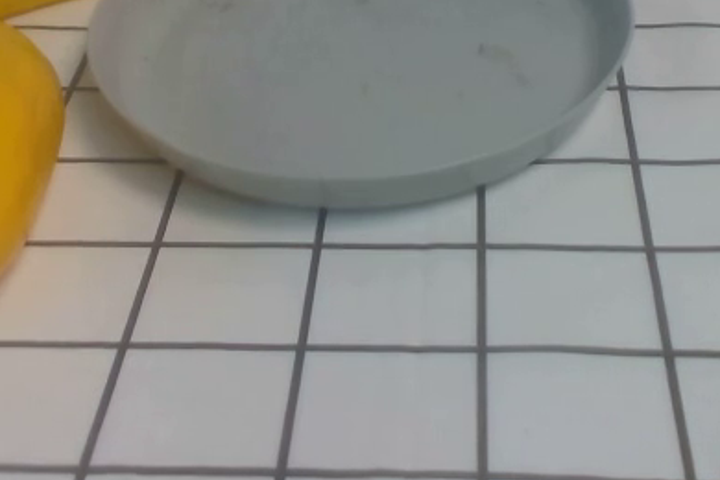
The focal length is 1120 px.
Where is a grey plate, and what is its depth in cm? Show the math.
Location: (366, 37)
Opposite edges: (89, 48), (628, 48)
Size in pixels = 628 - 89 = 539 px
Actual size ≈ 18.8 cm
Depth = focal length * actual size / size in pixels = 1120 * 18.8 / 539 = 39.1 cm
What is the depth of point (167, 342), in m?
0.311
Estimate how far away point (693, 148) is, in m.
0.366
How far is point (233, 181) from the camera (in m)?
0.345
